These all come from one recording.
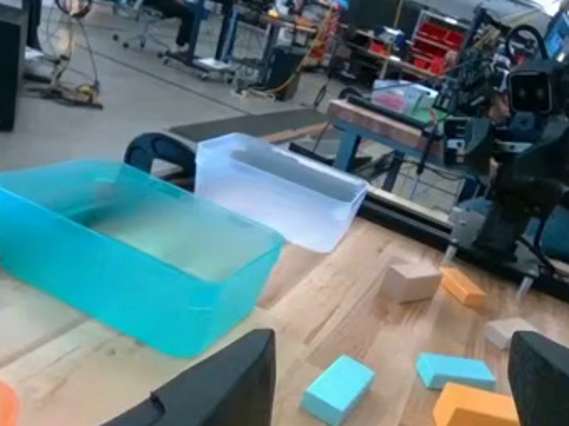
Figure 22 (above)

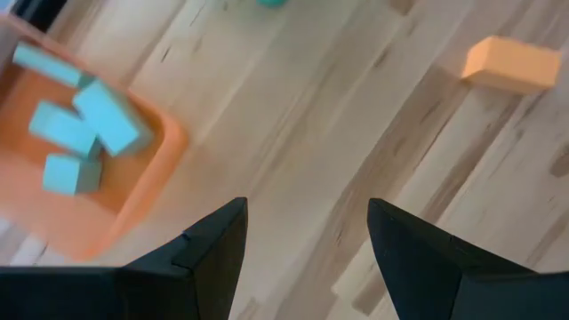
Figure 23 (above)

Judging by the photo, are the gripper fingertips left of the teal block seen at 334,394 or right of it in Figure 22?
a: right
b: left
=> a
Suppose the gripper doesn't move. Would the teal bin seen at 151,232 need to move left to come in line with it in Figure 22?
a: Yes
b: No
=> b
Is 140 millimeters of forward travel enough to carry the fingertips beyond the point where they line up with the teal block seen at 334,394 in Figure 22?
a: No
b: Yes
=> a
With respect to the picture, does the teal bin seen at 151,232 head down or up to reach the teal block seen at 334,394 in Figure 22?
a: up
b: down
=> b
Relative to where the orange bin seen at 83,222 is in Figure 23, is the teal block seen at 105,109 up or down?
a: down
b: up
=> b
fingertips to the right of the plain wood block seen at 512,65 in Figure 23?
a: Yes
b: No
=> b
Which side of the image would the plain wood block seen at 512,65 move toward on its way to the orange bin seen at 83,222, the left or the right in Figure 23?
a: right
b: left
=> b
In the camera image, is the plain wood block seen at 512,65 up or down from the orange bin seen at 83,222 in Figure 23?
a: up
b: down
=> a
